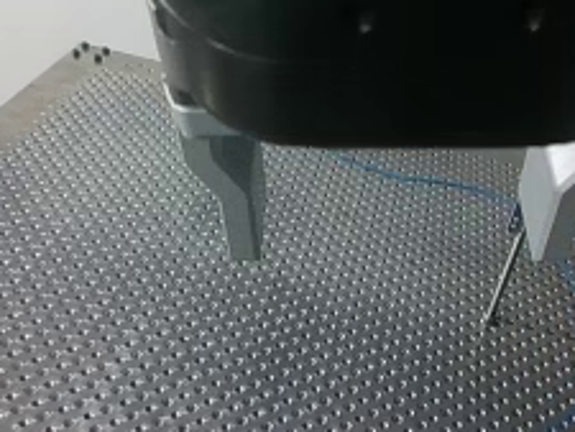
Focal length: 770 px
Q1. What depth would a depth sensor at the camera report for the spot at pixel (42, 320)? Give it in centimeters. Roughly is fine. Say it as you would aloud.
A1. sixty-seven centimetres

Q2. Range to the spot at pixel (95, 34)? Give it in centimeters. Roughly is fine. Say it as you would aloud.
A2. one hundred sixty-two centimetres

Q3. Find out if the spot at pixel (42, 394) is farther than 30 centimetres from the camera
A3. yes

